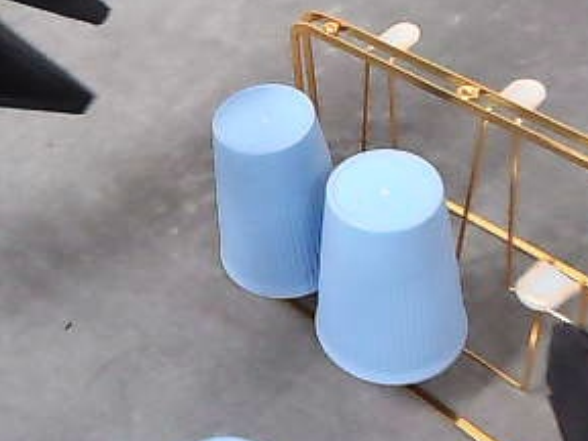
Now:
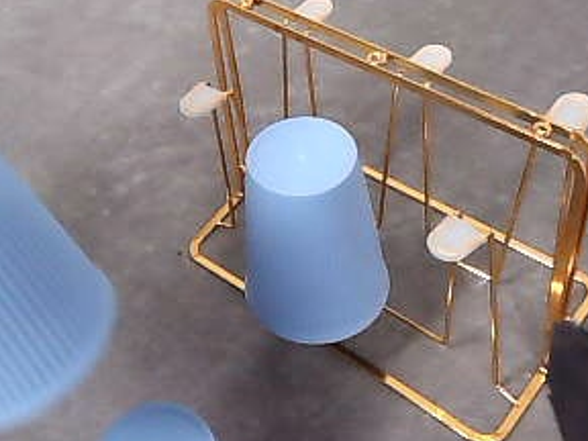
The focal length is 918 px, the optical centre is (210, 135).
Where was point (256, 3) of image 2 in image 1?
[341, 28]
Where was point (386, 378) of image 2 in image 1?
[461, 422]
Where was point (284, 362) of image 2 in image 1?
[354, 399]
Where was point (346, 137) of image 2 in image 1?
[432, 174]
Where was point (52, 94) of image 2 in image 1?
[124, 108]
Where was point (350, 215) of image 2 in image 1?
[431, 253]
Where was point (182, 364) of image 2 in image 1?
[248, 392]
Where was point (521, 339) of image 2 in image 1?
out of view
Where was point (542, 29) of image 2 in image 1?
out of view
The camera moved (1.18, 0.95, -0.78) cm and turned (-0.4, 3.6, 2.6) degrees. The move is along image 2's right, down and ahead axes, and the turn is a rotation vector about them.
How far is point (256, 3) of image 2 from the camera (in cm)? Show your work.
Same point in image 1: (341, 28)
Lens distortion: small
Without the rotation = (341, 28) rotated by (0.4, -3.6, -2.6) degrees = (278, 18)
Shift in x = 278 - 256 = 22 px
Pixels from centre = 278 - 210 = 68 px
Depth = (focal length × move right - pixels from centre × move ahead) / shift = (918 × 1.18 - 68 × (-0.78)) / 22 = (1083.24 - (-53.04)) / 22 = 1136.28 / 22 = 51.6 cm
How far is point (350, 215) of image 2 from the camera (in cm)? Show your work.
Same point in image 1: (431, 253)
Lens distortion: small
Without the rotation = (431, 253) rotated by (0.4, -3.6, -2.6) degrees = (376, 236)
Shift in x = 376 - 350 = 26 px
Pixels from centre = 376 - 210 = 166 px
Depth = (focal length × move right - pixels from centre × move ahead) / shift = (918 × 1.18 - 166 × (-0.78)) / 26 = (1083.24 - (-129.48)) / 26 = 1212.72 / 26 = 46.6 cm
